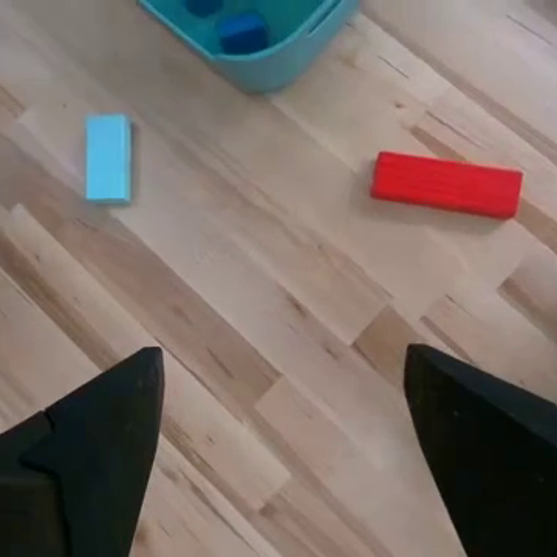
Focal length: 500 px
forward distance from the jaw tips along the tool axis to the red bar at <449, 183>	22.7cm
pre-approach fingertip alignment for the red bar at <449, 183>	Right 12.1cm / up 0.1cm
